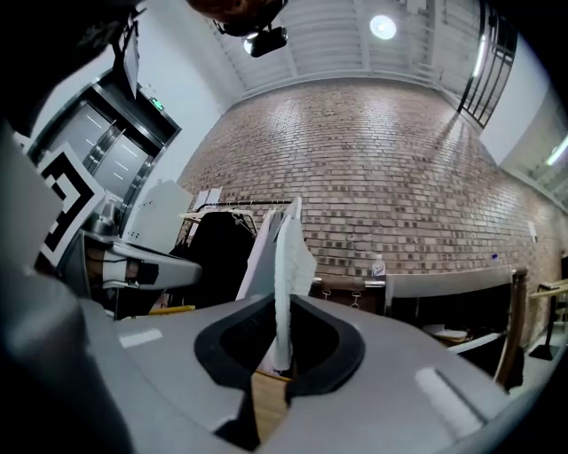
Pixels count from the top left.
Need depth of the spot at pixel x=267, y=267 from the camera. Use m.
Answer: 0.52 m
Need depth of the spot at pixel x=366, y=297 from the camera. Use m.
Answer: 0.40 m
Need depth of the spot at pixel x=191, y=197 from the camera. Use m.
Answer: 1.59 m
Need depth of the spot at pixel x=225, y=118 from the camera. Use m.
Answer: 2.69 m
